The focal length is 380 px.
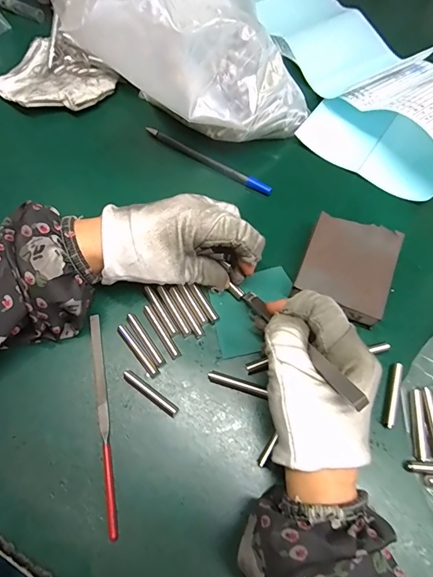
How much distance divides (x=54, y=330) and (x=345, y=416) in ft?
0.678

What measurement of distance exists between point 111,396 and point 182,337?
69 millimetres

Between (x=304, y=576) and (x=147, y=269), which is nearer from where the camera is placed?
(x=304, y=576)

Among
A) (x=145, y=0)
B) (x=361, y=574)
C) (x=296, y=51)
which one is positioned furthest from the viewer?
(x=296, y=51)

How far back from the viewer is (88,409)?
0.902ft

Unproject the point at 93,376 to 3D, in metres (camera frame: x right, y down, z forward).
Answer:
(-0.093, 0.067, 0.285)

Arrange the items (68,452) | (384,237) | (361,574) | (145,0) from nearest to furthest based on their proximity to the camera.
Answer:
1. (361,574)
2. (145,0)
3. (68,452)
4. (384,237)

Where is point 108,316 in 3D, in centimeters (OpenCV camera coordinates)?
(-8.7, 2.3, 30.6)

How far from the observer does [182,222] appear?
0.866 feet

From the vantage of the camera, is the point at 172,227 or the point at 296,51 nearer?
the point at 172,227

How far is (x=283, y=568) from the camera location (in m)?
0.181

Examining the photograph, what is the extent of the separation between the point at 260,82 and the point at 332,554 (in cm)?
34.2

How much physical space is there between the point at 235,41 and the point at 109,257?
0.201 m

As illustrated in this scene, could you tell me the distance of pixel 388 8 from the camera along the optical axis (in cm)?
64.0

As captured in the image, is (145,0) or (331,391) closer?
(331,391)

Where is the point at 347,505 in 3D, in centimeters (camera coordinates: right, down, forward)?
(6.9, 11.4, 19.7)

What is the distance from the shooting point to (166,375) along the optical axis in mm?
285

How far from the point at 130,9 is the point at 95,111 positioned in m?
0.192

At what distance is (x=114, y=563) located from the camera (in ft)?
0.774

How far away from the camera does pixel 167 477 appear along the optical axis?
0.258m

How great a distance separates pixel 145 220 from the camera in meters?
0.269

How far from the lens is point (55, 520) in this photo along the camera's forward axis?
24.5 cm

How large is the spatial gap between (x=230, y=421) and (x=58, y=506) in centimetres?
12.8
